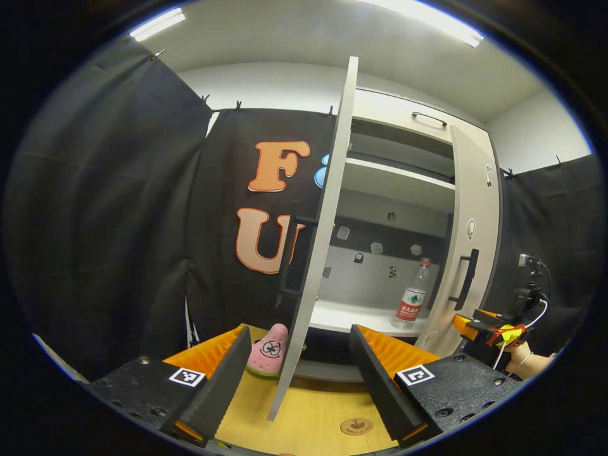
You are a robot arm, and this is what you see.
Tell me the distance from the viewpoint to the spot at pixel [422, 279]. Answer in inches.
Approximately 17.9 in
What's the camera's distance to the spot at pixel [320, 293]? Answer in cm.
Approximately 73.6 cm
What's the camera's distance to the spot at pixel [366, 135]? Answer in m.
Approximately 0.580 m
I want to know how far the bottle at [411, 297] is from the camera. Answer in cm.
Approximately 44.5 cm
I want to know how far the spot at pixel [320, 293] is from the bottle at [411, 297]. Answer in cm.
Approximately 37.2 cm
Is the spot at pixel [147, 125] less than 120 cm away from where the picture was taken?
Yes
